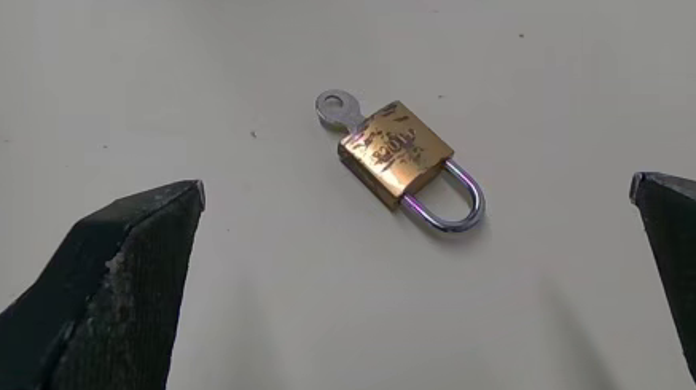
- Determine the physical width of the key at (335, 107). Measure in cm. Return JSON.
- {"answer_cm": 1.2}
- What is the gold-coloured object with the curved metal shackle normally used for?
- It is used to lock things such as gates, lockers or boxes.
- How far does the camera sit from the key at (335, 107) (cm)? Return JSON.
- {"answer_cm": 18.5}
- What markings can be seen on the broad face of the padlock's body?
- Dark lettering and worn dark marks
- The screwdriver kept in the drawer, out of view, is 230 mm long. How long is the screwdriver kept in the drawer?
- 230 mm
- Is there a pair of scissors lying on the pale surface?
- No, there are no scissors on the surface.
